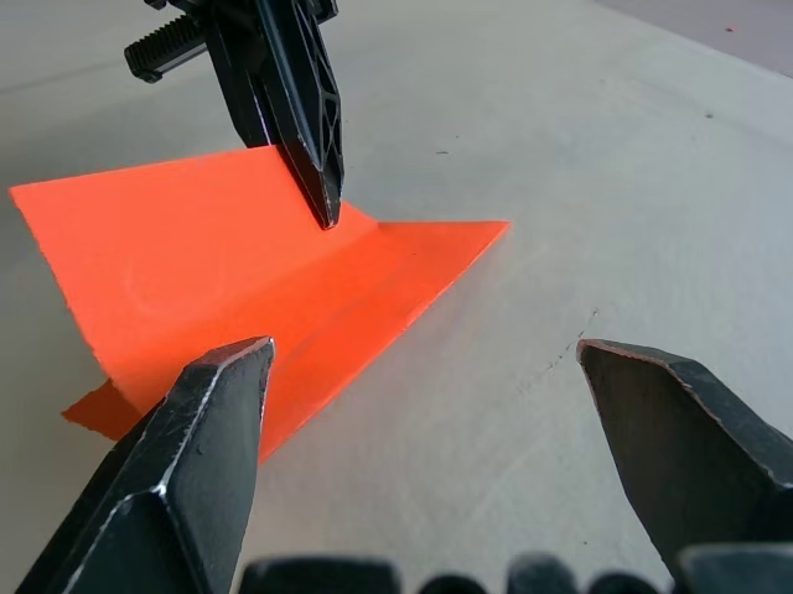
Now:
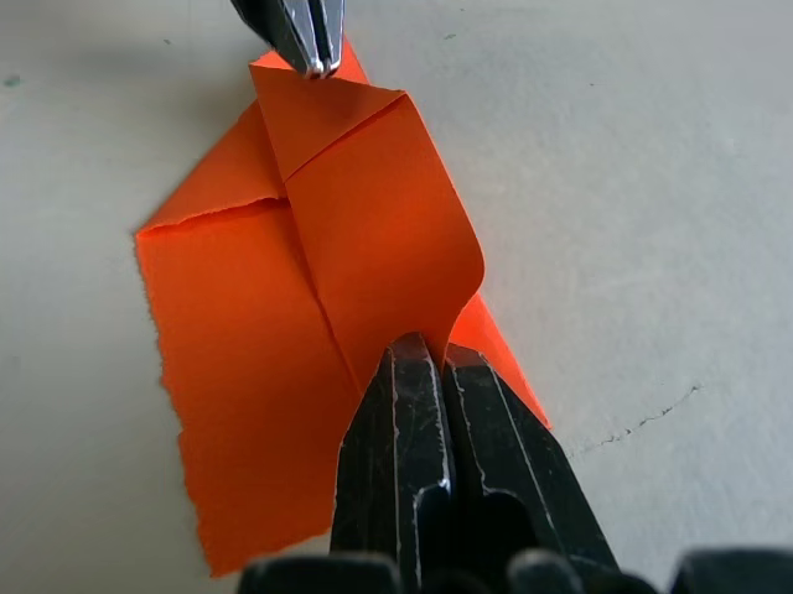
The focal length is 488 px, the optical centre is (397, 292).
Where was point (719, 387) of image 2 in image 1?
[611, 305]
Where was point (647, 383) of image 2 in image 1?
[562, 321]
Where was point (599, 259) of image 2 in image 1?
[505, 254]
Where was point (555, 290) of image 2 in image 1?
[483, 286]
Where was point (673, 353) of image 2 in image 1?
[574, 295]
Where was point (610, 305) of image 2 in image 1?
[522, 281]
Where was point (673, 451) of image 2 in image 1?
hidden
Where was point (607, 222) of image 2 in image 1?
[502, 227]
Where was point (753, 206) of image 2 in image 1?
[599, 174]
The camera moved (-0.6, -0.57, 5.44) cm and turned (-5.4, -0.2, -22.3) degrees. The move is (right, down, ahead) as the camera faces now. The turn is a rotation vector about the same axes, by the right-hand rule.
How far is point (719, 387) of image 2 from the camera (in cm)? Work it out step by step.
Match in image 1: (611, 305)
Lens distortion: small
Without the rotation = (611, 305) rotated by (5.4, 0.2, 22.3) degrees = (600, 340)
Disparity in x = 600 − 719 = -119 px
Pixels from centre = 600 − 397 = 203 px
Depth = (focal length × move right − pixels from centre × move ahead) / disparity = (488 × (-0.6) − 203 × 5.44) / (-119) = (-292.8 − 1104.32) / (-119) = -1397.12 / (-119) = 11.7 cm
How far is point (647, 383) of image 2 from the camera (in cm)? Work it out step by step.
Match in image 1: (562, 321)
Lens distortion: small
Without the rotation = (562, 321) rotated by (5.4, 0.2, 22.3) degrees = (548, 337)
Disparity in x = 548 − 647 = -99 px
Pixels from centre = 548 − 397 = 151 px
Depth = (focal length × move right − pixels from centre × move ahead) / disparity = (488 × (-0.6) − 151 × 5.44) / (-99) = (-292.8 − 821.44) / (-99) = -1114.24 / (-99) = 11.3 cm
